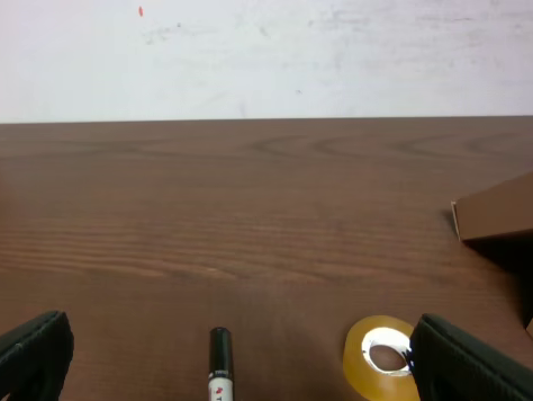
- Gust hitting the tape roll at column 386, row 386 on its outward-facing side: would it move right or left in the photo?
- Left.
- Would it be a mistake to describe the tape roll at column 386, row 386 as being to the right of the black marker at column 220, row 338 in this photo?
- No.
